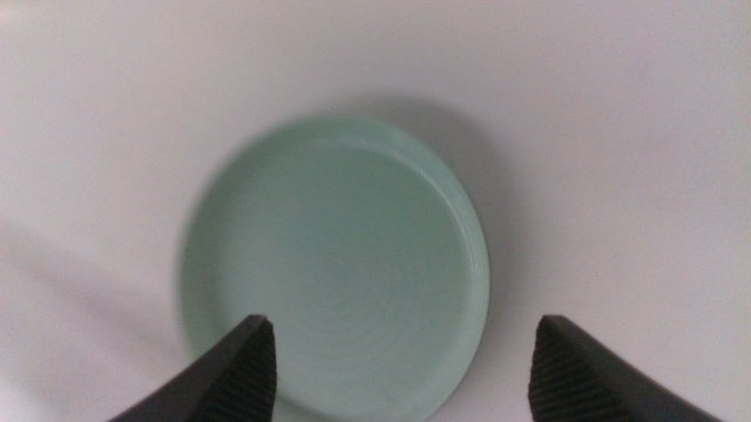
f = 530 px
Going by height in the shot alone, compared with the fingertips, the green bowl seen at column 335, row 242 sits higher.
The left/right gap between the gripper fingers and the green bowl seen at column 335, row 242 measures 29 mm to the left.
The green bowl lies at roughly 307 mm from the camera.
